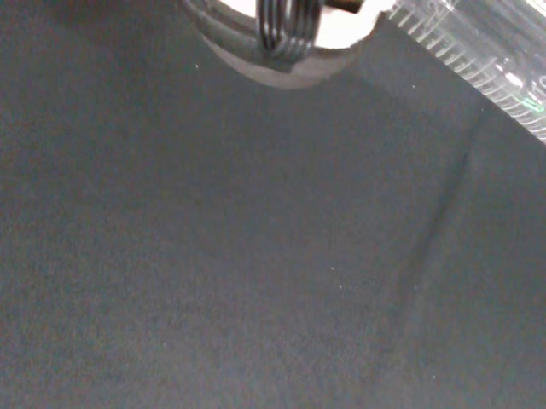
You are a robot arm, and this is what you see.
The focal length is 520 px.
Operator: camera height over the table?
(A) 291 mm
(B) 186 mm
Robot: A
